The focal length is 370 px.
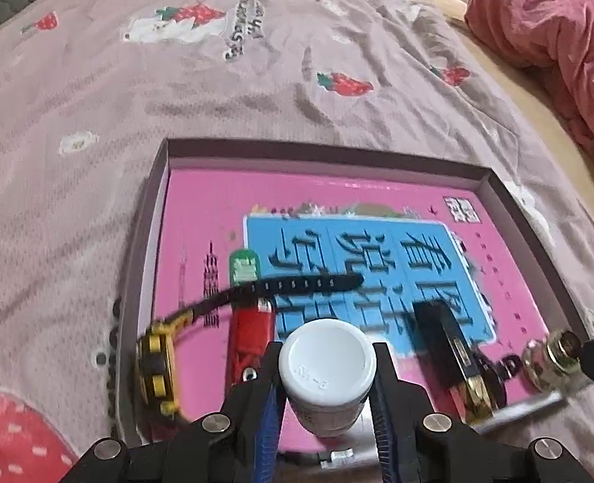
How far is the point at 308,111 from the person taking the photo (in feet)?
1.18

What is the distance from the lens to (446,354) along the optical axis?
0.639ft

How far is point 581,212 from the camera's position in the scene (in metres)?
0.35

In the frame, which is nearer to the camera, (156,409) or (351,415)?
(351,415)

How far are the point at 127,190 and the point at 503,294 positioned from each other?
30.3 cm

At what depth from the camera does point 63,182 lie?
0.24 m

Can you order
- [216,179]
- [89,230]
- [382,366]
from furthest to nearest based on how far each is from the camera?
[216,179] > [89,230] > [382,366]

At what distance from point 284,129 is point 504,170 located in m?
0.28

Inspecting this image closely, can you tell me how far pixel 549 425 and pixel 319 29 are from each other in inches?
23.14

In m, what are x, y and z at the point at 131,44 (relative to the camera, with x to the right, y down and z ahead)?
(-0.220, -0.255, 0.392)

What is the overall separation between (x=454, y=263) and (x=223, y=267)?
17.5 centimetres

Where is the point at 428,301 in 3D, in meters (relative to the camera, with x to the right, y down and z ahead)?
(0.082, 0.038, 0.217)

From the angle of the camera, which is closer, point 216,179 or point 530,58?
point 216,179

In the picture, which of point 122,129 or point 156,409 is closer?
point 156,409

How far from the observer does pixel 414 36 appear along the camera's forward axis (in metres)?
0.63

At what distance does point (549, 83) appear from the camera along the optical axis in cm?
69.9

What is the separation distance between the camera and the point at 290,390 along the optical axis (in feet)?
0.30

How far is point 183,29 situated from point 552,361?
566mm

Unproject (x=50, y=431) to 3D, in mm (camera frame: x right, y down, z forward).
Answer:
(-132, 95, 139)

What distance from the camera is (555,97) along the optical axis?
2.238 ft

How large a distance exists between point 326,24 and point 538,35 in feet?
1.70

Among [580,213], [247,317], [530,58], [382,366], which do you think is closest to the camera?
[382,366]

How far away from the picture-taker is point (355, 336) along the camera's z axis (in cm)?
10.1
